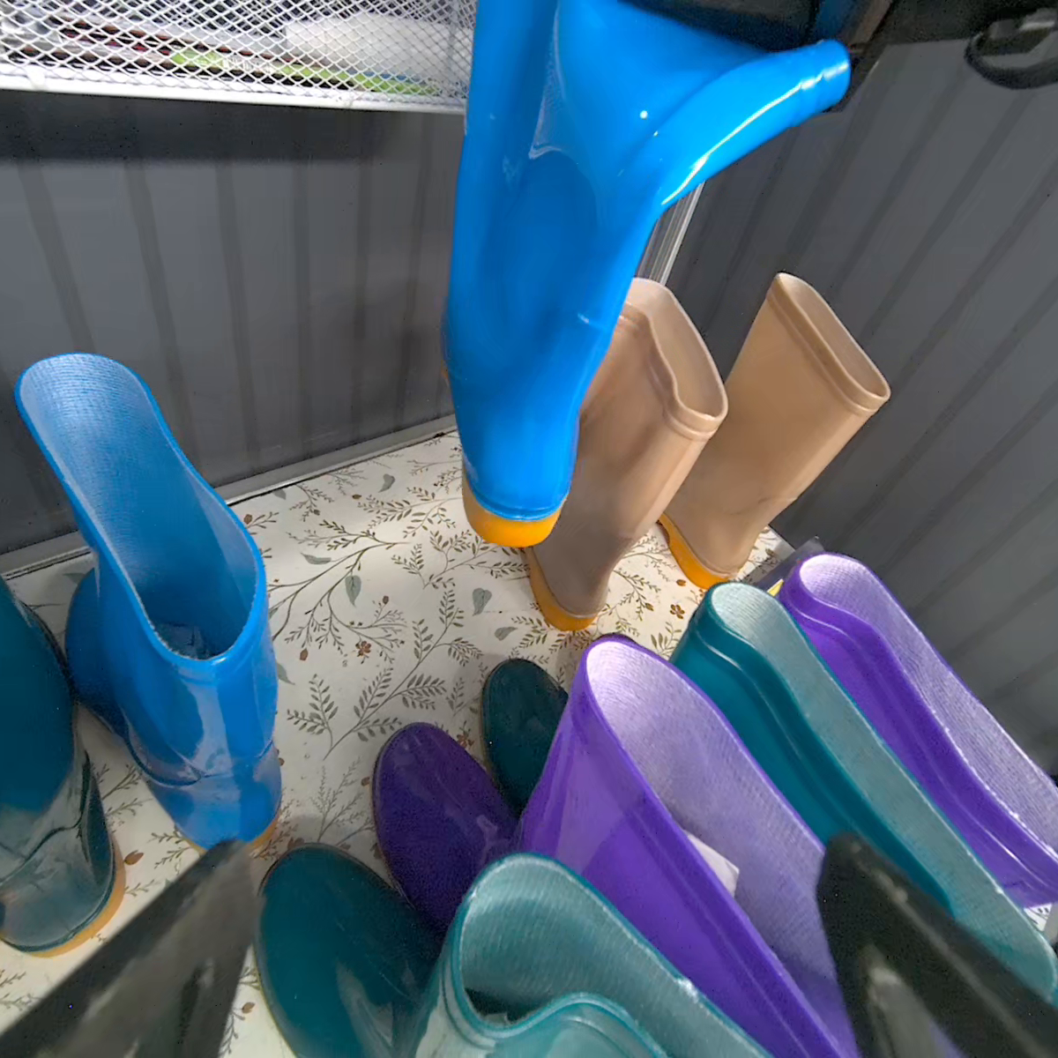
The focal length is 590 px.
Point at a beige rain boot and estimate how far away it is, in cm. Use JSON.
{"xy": [806, 387], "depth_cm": 48.8}
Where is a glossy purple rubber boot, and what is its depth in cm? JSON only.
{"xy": [976, 773], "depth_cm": 24.6}
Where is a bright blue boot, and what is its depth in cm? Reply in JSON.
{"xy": [88, 416], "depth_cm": 26.7}
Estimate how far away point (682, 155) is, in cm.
17.3
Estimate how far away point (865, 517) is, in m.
0.715
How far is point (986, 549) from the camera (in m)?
0.628
